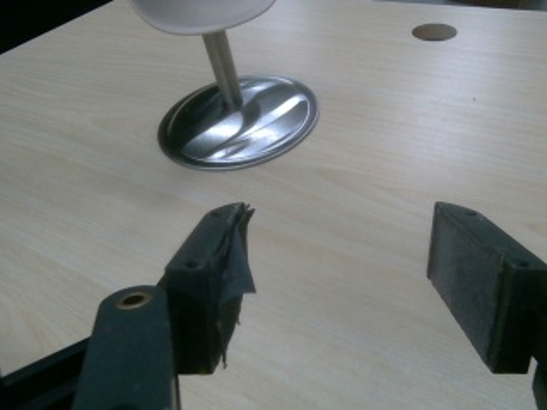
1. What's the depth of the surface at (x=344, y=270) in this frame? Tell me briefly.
Around 0.222 m.
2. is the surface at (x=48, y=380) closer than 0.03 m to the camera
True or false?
False
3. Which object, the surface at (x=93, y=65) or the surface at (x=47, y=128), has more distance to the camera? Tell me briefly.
The surface at (x=93, y=65) lies farther out.
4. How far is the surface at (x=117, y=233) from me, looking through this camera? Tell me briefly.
0.276 m, roughly.
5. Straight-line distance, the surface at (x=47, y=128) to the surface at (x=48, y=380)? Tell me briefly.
I get 0.394 m.
